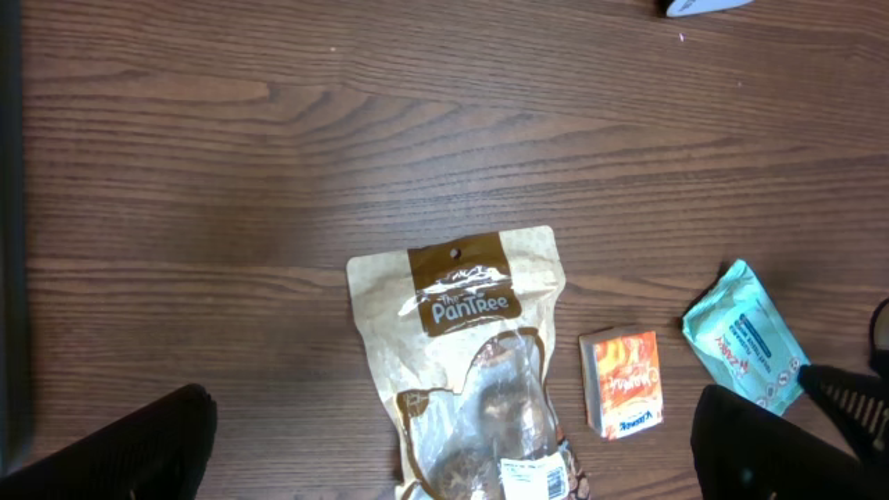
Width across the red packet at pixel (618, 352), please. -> 5.6 centimeters
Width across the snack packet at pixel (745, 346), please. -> 7.2 centimeters
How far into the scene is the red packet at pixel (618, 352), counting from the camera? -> 33.2 centimeters
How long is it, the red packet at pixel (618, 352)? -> 7.8 centimeters
